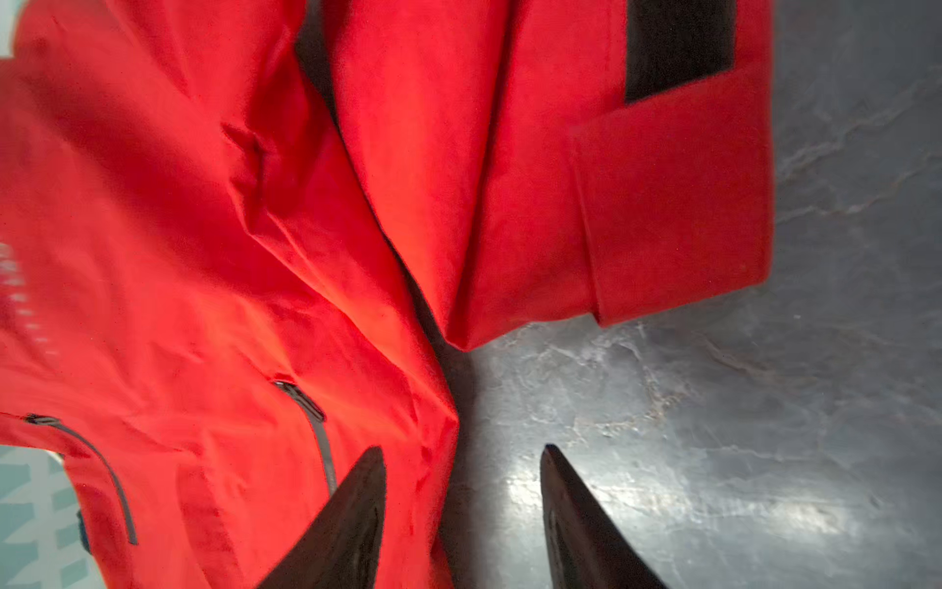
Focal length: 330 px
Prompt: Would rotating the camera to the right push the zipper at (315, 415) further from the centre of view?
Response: Yes

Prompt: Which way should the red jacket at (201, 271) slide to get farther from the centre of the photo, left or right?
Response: Left

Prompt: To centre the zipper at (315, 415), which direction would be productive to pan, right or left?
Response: Left

